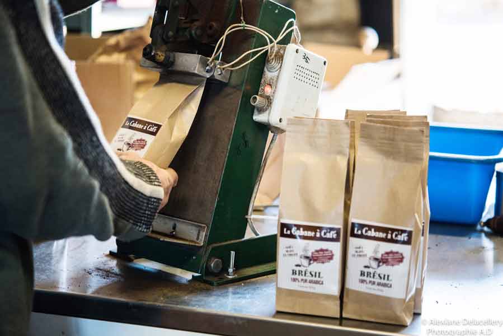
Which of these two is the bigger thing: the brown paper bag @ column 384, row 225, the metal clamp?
the brown paper bag

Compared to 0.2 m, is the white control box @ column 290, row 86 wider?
no

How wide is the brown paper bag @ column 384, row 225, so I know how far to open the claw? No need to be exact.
0.1 m

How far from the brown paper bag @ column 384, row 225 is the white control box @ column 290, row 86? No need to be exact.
0.3 m

